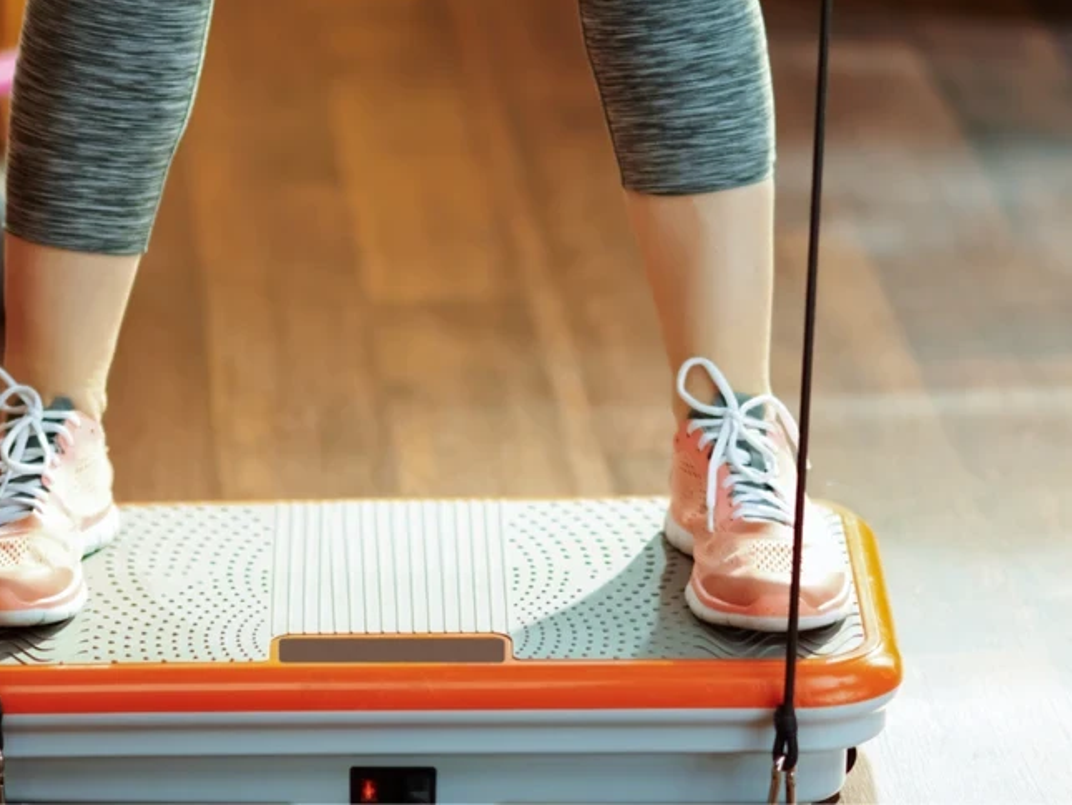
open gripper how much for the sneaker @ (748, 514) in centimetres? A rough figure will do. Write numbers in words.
Eight centimetres
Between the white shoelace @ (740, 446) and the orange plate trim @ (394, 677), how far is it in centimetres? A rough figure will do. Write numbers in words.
Twenty-three centimetres
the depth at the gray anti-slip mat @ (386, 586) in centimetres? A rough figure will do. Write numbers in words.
One hundred sixty-four centimetres
